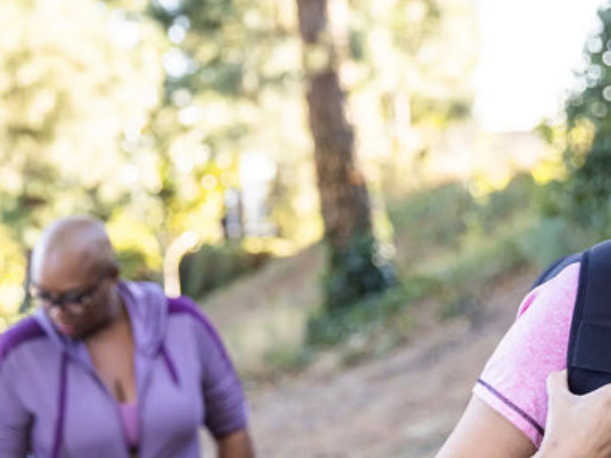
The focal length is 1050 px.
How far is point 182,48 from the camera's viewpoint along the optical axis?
26.2 metres

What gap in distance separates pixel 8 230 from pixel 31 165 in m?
3.98

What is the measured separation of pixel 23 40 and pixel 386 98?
975 inches

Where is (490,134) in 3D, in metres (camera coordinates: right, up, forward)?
(5.83, 2.97, 32.67)

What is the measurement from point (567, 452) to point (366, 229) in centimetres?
1352

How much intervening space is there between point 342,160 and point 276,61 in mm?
11032

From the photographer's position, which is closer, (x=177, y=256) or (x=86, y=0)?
(x=86, y=0)

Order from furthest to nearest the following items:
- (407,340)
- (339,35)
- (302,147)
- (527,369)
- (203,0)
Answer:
(302,147), (203,0), (339,35), (407,340), (527,369)

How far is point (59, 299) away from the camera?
147 inches

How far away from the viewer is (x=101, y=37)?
23.0 metres

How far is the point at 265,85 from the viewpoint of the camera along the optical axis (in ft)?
87.2

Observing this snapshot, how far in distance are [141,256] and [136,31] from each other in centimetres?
1250

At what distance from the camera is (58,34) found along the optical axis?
21424 mm

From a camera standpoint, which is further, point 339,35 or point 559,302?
point 339,35

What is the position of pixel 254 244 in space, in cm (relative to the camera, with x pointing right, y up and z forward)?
(-161, -51, 3363)

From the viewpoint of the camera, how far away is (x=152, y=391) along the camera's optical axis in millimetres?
3831

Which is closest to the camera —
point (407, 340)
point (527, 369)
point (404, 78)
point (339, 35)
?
point (527, 369)

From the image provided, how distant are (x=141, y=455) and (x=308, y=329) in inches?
447

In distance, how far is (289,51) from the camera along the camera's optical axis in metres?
25.3

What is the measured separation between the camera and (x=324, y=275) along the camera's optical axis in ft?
52.2

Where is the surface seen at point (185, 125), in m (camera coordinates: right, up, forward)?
(-3.32, 2.89, 29.59)

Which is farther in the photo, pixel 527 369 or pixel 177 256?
pixel 177 256

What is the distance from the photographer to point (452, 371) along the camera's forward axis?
10146 mm
